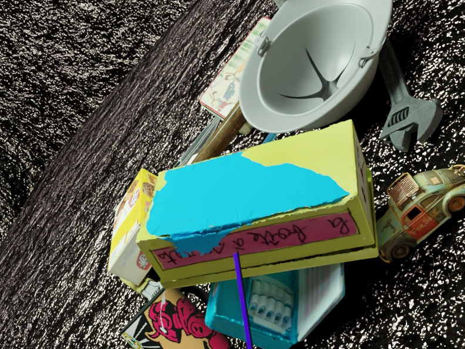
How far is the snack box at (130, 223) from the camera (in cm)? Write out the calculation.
Opposite edges: (142, 168), (134, 284)
Real size: about 21.2 cm
Size in pixels = sqrt((142 - 134)^2 + (284 - 168)^2) = 116 px
Focal length: about 540 px
Depth = focal length * real size / size in pixels = 540 * 21.2 / 116 = 98.7 cm
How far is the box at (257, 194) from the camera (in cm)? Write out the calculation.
Opposite edges: (136, 237), (373, 200)
Real size: about 23.9 cm
Size in pixels = sqrt((373 - 136)^2 + (237 - 200)^2) = 240 px
Depth = focal length * real size / size in pixels = 540 * 23.9 / 240 = 53.8 cm
